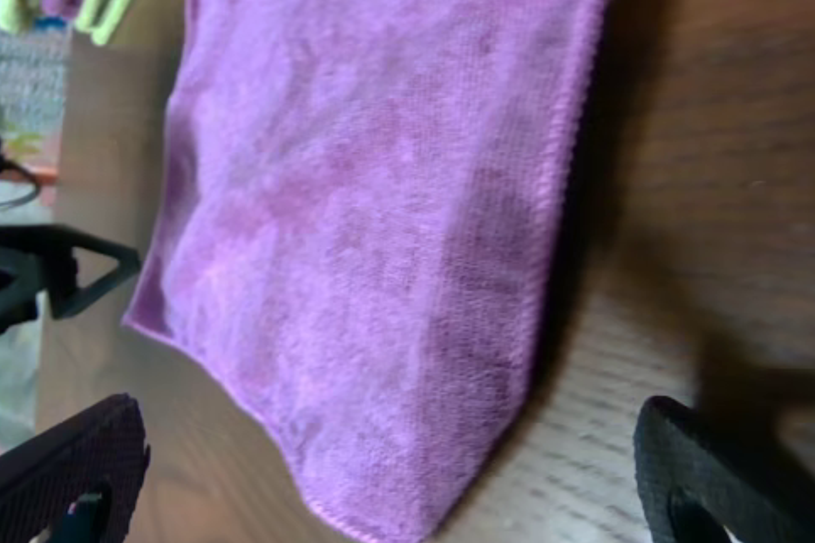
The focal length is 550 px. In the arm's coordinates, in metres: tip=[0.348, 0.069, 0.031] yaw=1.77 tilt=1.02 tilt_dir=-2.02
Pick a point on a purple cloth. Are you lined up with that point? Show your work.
Purple cloth: pixel (377, 97)
Spot straight below the gripper: (542, 408)
Offset right in the image: about -0.054 m
Offset up in the image: about 0.086 m
Image right, in the arm's axes = (cos(yaw), sin(yaw)) = (cos(1.77), sin(1.77)) = (-0.198, 0.980)
Image up, in the arm's axes = (-sin(yaw), cos(yaw)) = (-0.980, -0.198)
Move = offset right * image right + offset up * image up = -0.054 * (-0.198, 0.980) + 0.086 * (-0.980, -0.198) = (-0.074, -0.070) m
Goal = tip + move = (0.348, 0.069) + (-0.074, -0.070) = (0.274, -0.001) m
Distance to move = sqrt((-0.074)^2 + (-0.070)^2) = 0.102 m
Lined up (within 0.02 m)? 0.102 >= 0.02, so no
